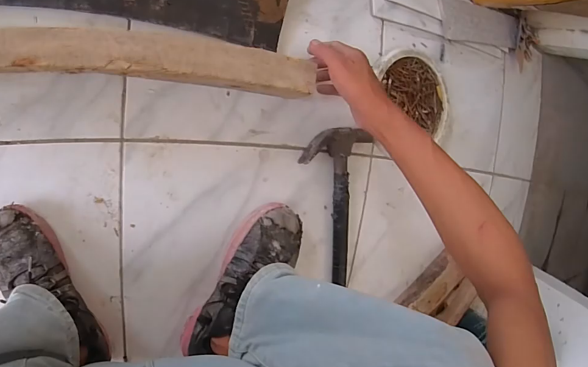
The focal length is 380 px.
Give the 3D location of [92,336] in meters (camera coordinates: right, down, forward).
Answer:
(-0.249, 0.192, 0.396)

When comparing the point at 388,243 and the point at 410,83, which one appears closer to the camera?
the point at 410,83

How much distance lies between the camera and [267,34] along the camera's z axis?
1.647 ft

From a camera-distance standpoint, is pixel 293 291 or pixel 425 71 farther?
pixel 425 71

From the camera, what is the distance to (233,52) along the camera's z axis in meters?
0.43

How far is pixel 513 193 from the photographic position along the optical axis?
91.3 cm

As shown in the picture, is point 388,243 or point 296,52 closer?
point 296,52

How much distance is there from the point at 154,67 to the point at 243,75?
0.10 m

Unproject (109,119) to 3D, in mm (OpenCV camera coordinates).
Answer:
(-233, -89, 441)

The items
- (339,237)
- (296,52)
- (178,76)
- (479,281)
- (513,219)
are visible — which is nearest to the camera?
(479,281)

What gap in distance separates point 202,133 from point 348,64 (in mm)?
214

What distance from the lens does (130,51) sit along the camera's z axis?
0.37 metres

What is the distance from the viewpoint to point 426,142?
40.1 cm

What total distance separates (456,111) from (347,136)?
0.31 m

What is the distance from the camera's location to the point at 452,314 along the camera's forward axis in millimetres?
778

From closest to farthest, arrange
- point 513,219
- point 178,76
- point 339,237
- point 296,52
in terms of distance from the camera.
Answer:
1. point 178,76
2. point 296,52
3. point 339,237
4. point 513,219

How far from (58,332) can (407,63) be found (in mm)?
654

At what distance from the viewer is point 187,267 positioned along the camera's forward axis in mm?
533

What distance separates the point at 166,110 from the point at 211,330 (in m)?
0.30

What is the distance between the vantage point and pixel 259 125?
537 mm

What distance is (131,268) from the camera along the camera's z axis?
0.49 meters

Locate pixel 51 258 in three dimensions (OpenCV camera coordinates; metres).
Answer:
(-0.304, 0.090, 0.398)

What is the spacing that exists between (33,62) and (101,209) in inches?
8.79
